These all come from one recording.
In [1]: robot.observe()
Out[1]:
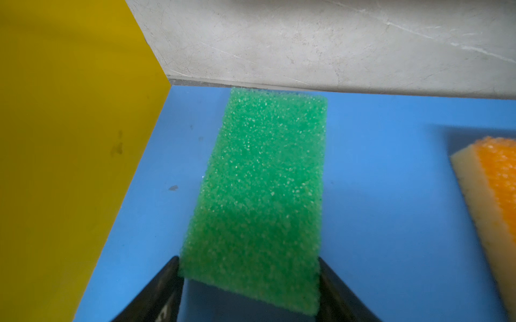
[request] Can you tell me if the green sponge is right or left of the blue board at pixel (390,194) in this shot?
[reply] left
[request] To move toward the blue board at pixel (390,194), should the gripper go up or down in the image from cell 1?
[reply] up
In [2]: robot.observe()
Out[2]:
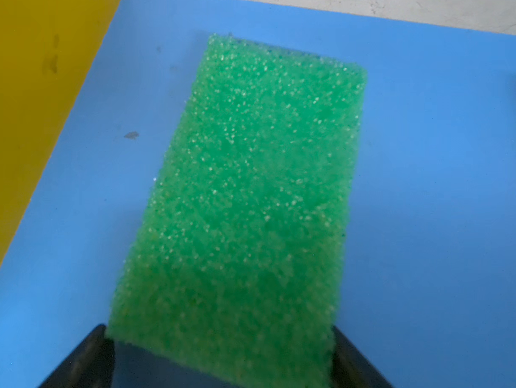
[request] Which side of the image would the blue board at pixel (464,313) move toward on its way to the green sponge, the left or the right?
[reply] left
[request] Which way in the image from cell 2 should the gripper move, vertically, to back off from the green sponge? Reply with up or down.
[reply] down
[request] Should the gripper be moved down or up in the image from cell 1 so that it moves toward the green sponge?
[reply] up
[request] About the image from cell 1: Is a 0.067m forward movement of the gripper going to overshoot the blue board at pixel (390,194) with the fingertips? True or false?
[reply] true
